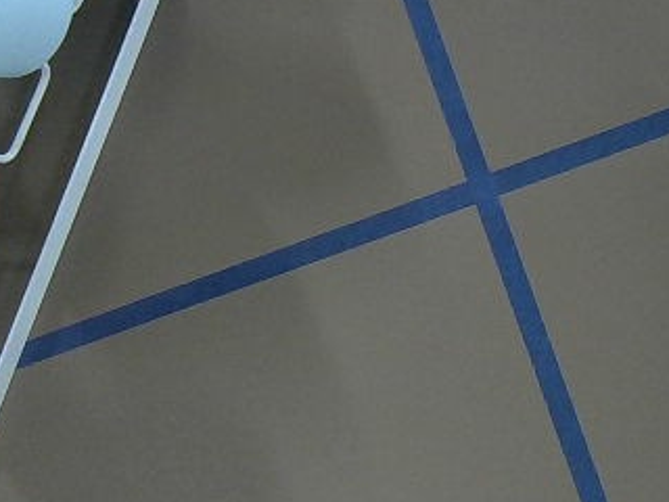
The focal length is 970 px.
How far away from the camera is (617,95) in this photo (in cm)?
38.2

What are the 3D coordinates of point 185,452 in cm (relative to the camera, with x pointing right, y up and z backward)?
(-6.1, -8.4, -41.3)

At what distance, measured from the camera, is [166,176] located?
0.42 metres

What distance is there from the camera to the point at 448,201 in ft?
1.29

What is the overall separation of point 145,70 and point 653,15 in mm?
211

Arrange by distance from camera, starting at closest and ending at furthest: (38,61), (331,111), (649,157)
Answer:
(38,61) < (649,157) < (331,111)

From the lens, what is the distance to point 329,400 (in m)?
0.40

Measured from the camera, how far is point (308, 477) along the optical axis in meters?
0.40

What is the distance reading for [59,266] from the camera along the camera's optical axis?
1.396ft

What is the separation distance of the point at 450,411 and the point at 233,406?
90 mm

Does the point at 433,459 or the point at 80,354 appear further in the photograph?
the point at 80,354

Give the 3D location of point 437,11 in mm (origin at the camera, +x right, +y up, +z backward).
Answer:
(42, 98, -398)

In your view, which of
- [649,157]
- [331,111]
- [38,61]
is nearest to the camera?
[38,61]

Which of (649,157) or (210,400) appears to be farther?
(210,400)

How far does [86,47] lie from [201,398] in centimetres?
15.5

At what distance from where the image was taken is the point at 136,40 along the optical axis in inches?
16.48

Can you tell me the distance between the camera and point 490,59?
393 millimetres

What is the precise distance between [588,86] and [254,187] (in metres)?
0.14

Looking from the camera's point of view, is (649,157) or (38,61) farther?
(649,157)

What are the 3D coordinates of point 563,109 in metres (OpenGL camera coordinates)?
(0.092, 0.057, -0.386)

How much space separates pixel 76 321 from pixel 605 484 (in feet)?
0.75

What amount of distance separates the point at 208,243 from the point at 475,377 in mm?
124

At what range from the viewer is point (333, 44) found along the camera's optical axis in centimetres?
40.6
